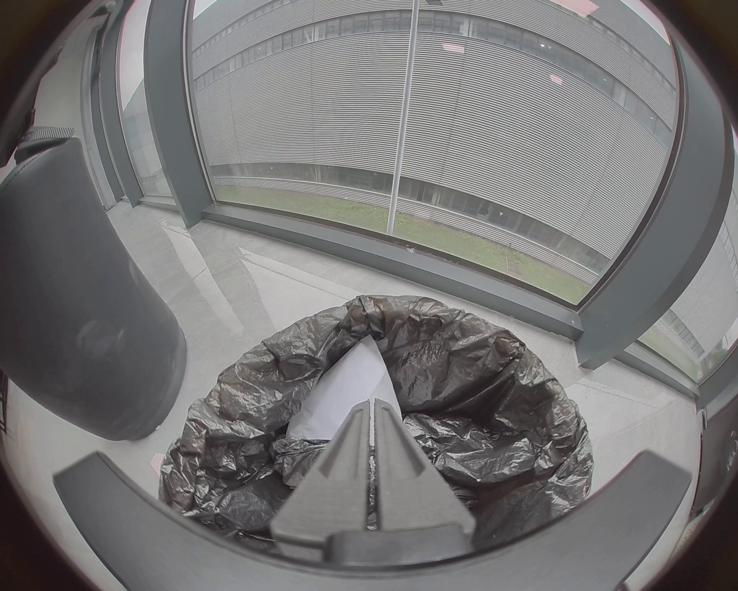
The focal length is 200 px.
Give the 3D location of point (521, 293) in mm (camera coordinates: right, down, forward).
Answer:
(387, -7, 433)

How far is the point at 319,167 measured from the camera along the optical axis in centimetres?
46.9

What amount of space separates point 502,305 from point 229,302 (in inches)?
25.85

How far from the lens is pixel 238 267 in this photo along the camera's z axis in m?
0.500

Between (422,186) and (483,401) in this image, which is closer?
(483,401)

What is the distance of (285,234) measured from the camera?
1.886 ft

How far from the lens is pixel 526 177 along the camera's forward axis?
0.981 ft

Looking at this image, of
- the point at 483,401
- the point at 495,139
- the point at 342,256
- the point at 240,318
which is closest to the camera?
the point at 483,401

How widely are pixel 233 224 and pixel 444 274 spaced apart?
2.471ft

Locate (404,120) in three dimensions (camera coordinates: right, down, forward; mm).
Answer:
(73, -360, 326)

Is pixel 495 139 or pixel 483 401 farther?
pixel 495 139

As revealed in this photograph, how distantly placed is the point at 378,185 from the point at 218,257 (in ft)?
1.698

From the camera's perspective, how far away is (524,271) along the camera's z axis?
427 millimetres

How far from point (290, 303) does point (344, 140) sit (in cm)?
40.2

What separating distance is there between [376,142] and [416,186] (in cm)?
13.7

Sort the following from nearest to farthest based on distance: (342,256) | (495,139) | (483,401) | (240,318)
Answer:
(483,401) → (495,139) → (240,318) → (342,256)

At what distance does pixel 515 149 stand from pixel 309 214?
56.6 cm

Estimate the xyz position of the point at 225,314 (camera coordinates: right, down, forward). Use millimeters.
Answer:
(-324, 40, 394)

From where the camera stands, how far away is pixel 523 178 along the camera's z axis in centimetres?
30.3

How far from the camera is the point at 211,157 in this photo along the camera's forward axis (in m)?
0.559

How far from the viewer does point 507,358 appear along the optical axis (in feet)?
0.394

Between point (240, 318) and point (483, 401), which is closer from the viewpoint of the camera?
point (483, 401)

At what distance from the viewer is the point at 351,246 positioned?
0.515 meters
